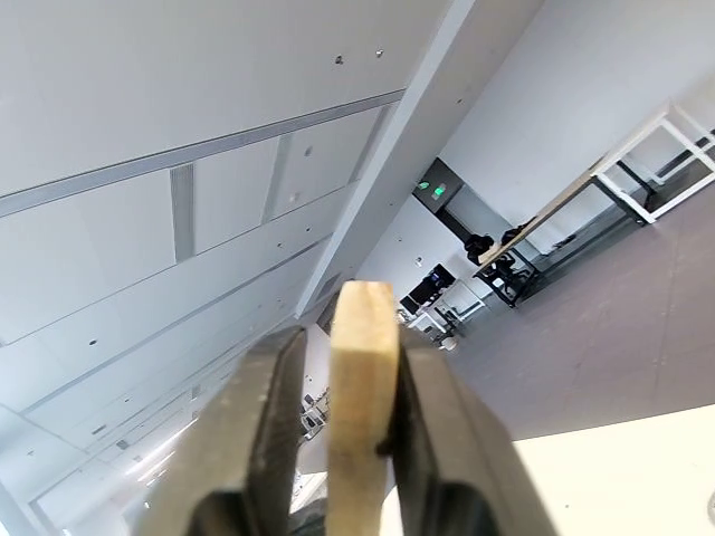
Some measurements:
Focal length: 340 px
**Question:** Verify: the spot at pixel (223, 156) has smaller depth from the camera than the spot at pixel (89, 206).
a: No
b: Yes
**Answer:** a

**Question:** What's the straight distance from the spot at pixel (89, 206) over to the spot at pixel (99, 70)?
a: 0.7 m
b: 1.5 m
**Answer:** a

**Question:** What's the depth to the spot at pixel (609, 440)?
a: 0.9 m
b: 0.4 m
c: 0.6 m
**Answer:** b

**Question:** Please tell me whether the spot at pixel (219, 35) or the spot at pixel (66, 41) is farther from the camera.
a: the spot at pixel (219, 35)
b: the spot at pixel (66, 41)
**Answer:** a

